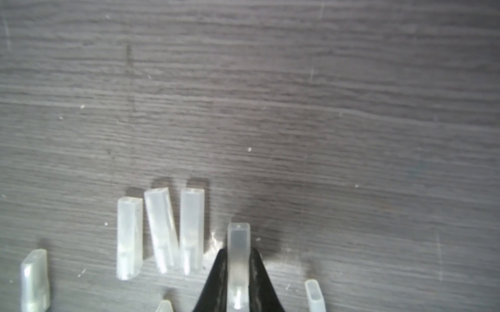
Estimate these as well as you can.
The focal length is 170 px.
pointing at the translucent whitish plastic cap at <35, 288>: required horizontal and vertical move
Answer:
0.134 m left, 0.034 m down
